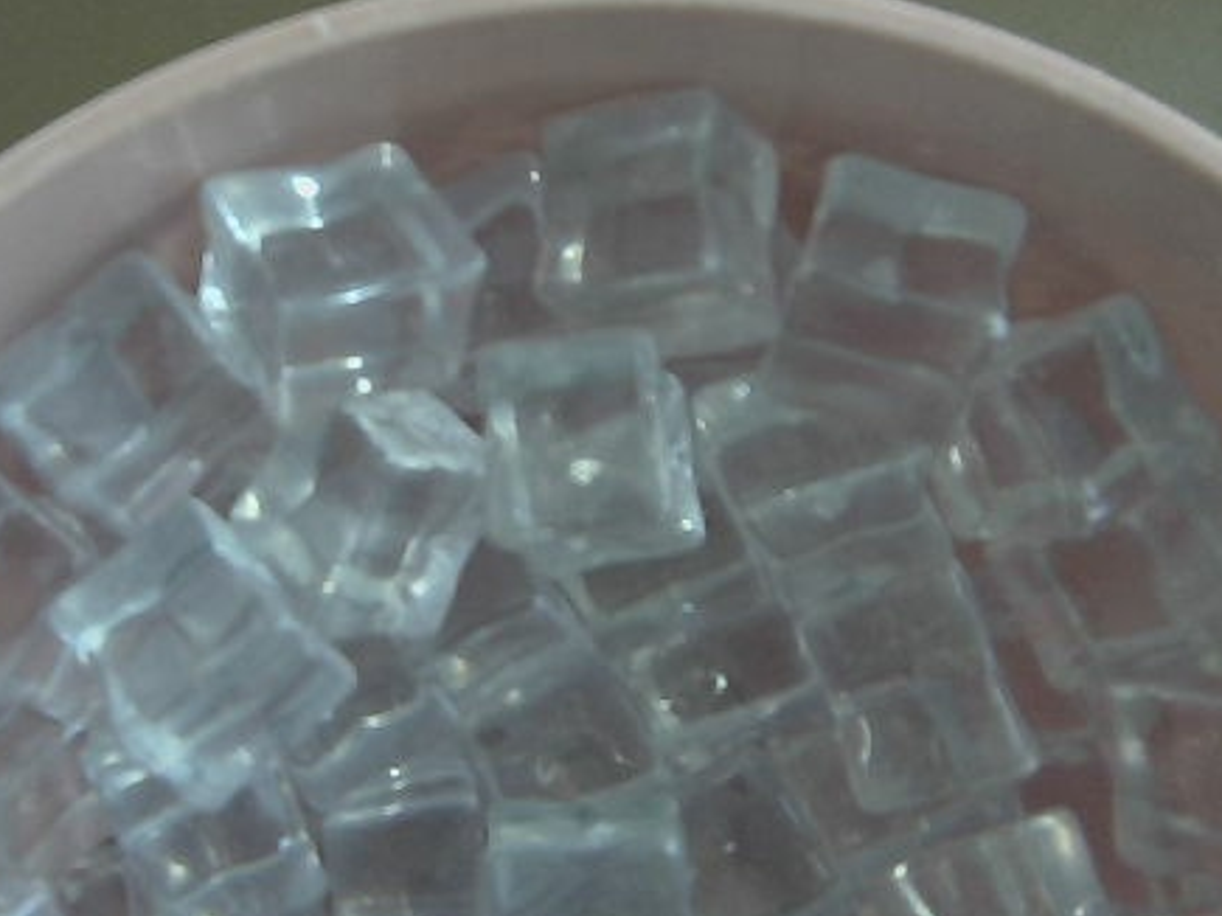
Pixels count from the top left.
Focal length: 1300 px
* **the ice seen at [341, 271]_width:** 1.2 inches.
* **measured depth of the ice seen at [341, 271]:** 5.6 inches.
